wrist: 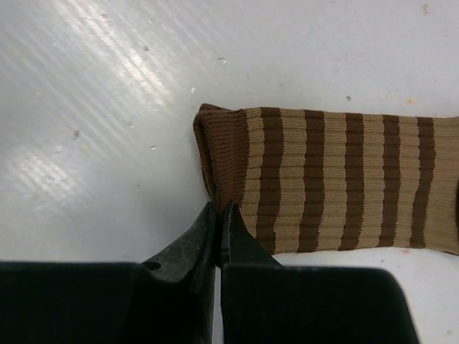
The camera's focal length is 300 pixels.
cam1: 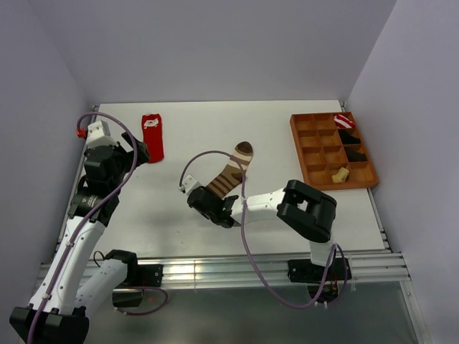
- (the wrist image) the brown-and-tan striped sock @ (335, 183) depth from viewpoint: 166 mm
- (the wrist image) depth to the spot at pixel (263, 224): 158 mm
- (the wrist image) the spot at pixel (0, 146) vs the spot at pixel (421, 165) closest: the spot at pixel (0, 146)
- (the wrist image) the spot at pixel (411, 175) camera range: 179 mm
